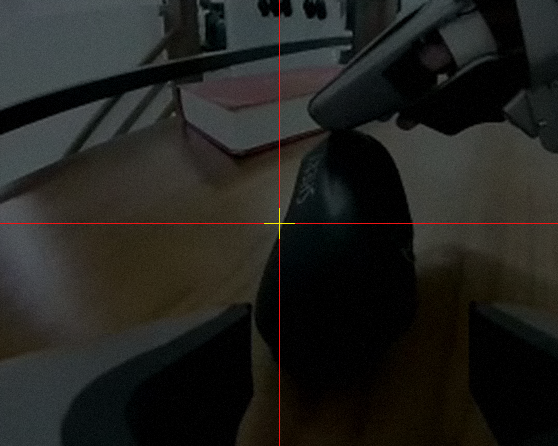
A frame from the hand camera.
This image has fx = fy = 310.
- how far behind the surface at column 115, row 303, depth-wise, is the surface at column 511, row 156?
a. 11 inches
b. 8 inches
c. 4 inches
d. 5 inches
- c.
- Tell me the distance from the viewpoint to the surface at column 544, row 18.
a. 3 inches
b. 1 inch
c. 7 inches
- a.
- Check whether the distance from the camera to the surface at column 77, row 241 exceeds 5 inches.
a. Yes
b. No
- a.
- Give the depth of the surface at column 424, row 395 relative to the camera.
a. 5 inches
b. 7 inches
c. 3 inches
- a.
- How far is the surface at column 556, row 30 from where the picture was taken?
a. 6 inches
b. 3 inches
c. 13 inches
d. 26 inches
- b.
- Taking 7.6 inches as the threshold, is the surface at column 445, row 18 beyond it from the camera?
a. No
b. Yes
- a.
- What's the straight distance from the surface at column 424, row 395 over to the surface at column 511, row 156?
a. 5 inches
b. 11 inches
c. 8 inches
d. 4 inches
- b.
